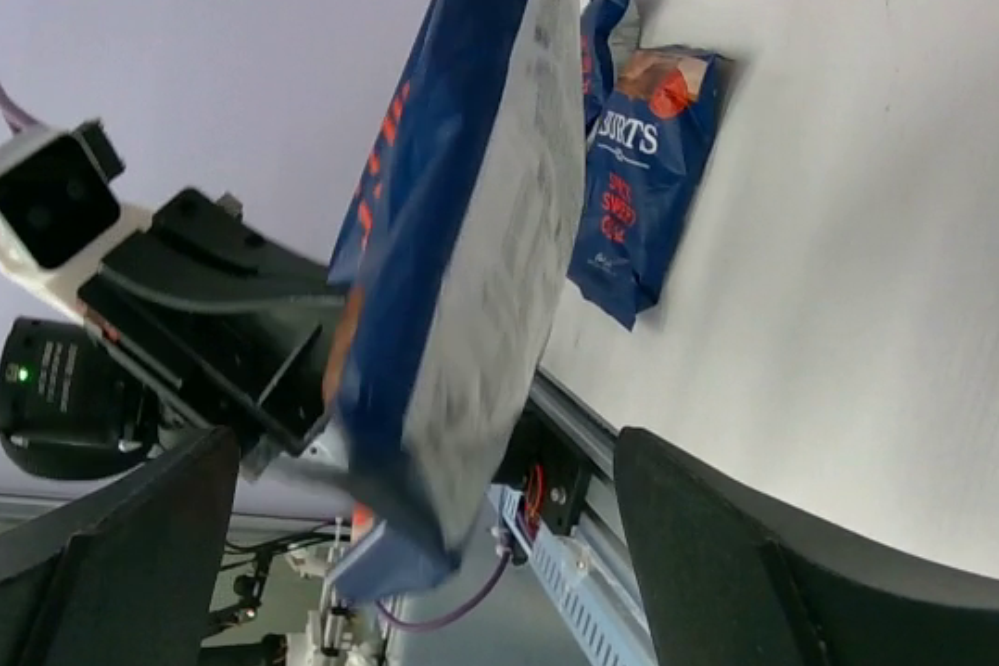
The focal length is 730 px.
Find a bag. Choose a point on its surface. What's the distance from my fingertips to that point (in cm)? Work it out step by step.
Where the fingertips would meet: pixel (423, 434), depth ≈ 14.9 cm
Bag: pixel (657, 127), depth ≈ 45.4 cm
Ahead = object depth − fingertip depth = 45.4 − 14.9 = 30.5 cm
Right of the fingertips ≈ 14.3 cm
Down from the fingertips ≈ -15.3 cm
Straight-line distance = √(ahead² + right² + down²) = √(30.5² + 14.3² + (-15.3)²) = 37.0 cm
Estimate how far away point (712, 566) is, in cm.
9.6
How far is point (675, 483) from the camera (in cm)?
11.1
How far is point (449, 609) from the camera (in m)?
0.779
